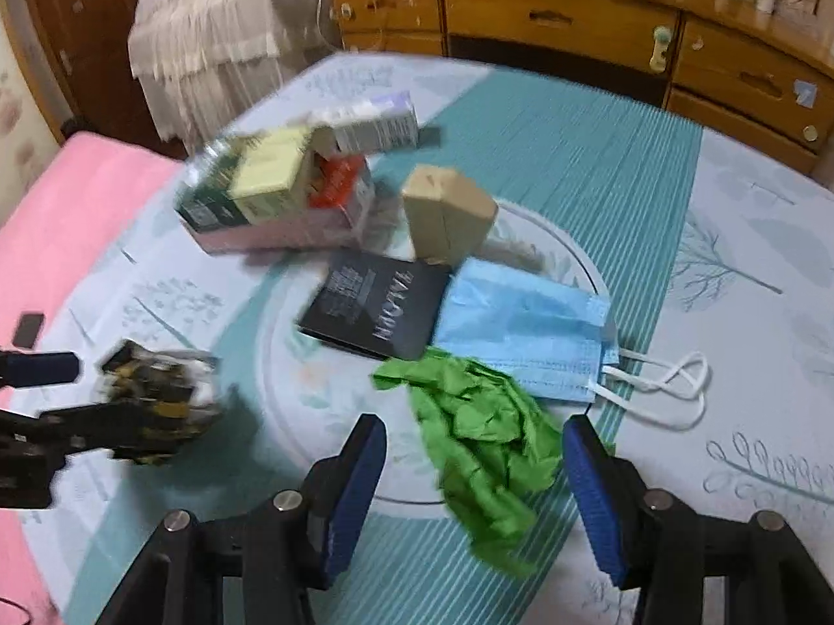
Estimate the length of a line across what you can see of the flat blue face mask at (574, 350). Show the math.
Actual size ~ 5.9 cm
Endpoints: (559, 400), (593, 294)
Apparent size = sqrt((593 - 559)**2 + (400 - 294)**2) = 111 px
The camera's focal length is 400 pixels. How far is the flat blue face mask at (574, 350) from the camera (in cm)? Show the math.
Distance from the camera = focal length * actual size / apparent size = 400 * 5.9 / 111 = 21.3 cm
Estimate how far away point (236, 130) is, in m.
0.398
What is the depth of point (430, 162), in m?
0.326
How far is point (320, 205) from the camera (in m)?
0.244
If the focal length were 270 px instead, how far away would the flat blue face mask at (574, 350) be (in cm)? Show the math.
Distance from the camera = focal length * actual size / apparent size = 270 * 5.9 / 111 = 14.4 cm
